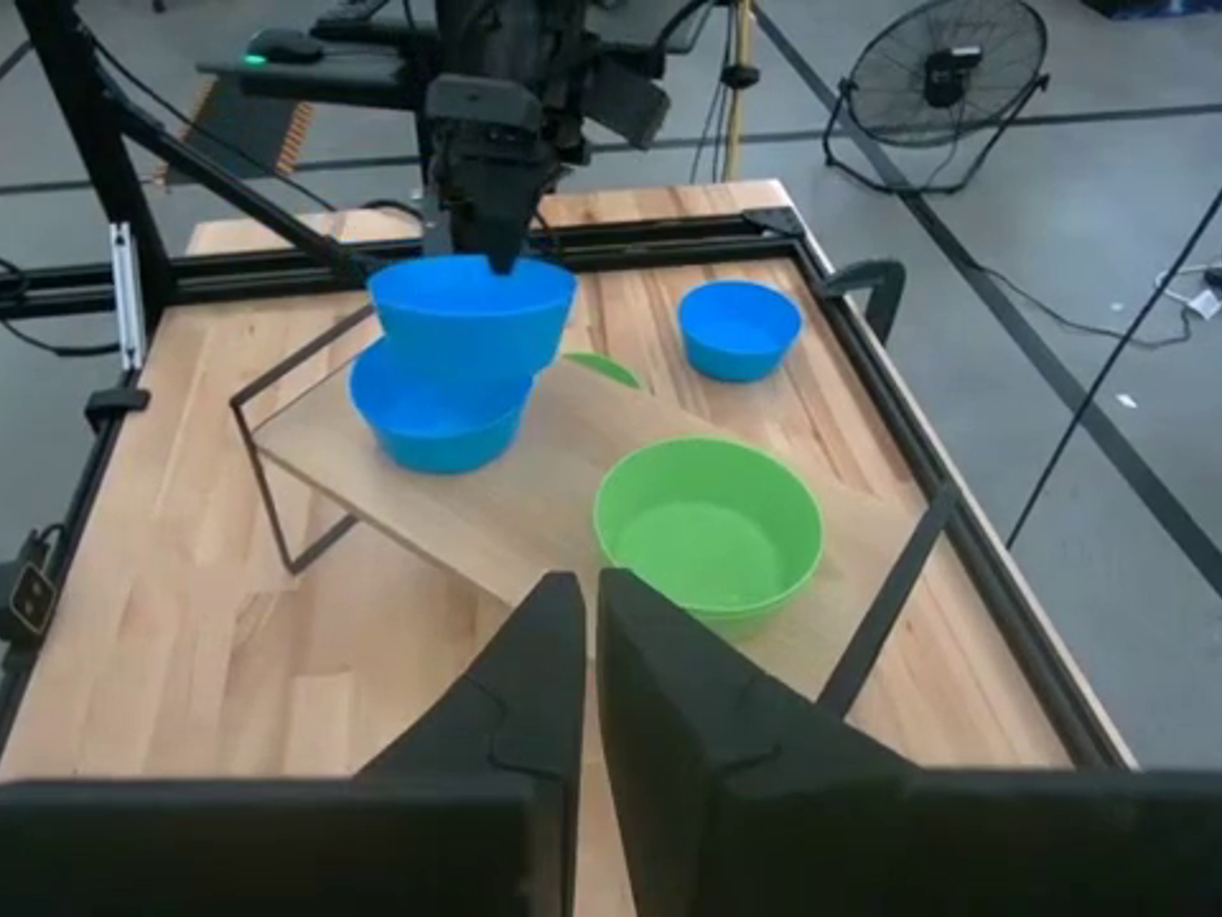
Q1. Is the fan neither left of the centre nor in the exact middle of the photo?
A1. yes

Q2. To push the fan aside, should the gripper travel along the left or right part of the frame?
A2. right

